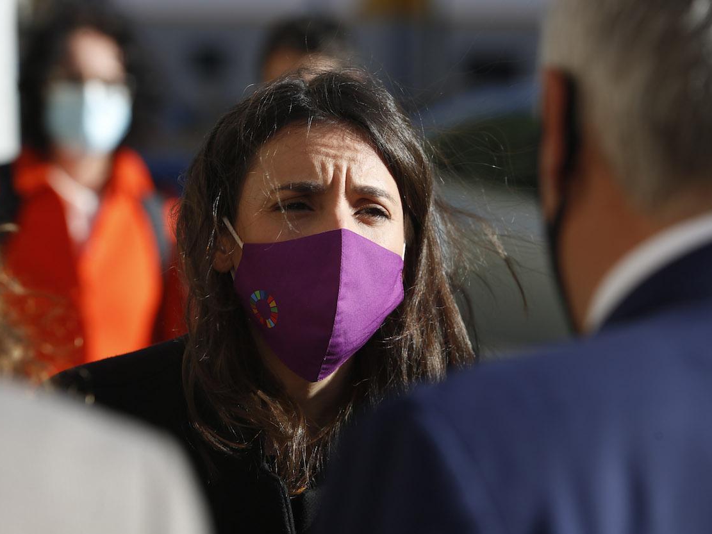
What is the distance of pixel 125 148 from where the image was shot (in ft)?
26.3

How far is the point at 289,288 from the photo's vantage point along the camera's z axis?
426 centimetres

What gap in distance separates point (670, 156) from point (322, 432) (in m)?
2.23

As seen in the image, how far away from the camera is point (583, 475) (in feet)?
6.20

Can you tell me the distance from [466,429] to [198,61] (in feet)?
135

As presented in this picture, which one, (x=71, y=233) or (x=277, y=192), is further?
(x=71, y=233)

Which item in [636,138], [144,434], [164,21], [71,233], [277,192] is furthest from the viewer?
[164,21]

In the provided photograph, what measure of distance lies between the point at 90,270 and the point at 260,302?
101 inches

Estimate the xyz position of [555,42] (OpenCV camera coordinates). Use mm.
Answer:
(249, -281, 2461)

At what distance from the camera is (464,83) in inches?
636

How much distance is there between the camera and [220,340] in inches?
170

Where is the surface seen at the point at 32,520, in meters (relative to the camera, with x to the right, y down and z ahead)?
(-0.27, 0.21, 1.62)

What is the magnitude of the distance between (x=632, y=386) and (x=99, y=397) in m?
2.31

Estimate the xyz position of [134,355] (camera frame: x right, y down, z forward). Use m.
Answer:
(-0.49, 0.20, 4.37)

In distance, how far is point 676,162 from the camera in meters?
2.14

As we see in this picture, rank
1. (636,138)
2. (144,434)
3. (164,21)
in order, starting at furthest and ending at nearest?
(164,21) > (636,138) > (144,434)

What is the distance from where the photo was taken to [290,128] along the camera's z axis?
177 inches

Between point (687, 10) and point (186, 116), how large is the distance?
3836cm

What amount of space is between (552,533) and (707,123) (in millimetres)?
513

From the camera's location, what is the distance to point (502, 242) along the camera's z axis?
223 inches

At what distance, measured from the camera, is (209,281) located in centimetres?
453

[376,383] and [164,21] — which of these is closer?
[376,383]
